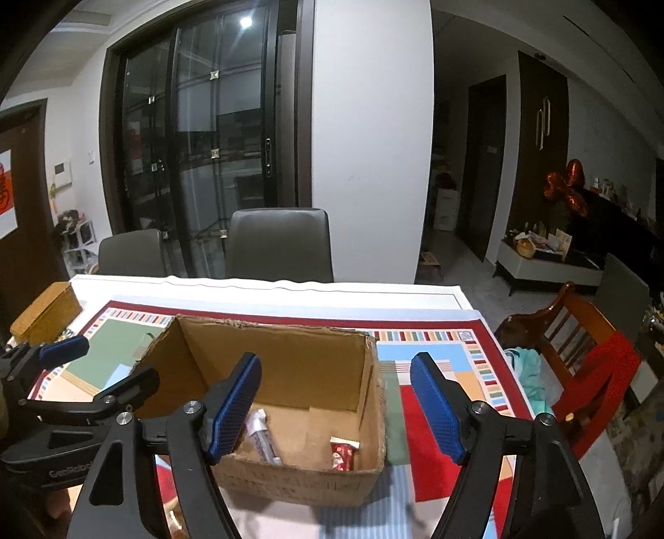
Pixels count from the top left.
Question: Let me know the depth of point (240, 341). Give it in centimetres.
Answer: 27.0 cm.

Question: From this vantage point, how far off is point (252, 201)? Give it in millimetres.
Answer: 1390 mm.

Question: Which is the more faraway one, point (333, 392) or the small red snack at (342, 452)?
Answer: Point (333, 392).

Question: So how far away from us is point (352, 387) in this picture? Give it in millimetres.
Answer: 294 mm.

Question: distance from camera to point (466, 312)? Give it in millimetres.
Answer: 527 mm.

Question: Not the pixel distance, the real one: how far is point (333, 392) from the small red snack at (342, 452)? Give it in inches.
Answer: 3.1 in.

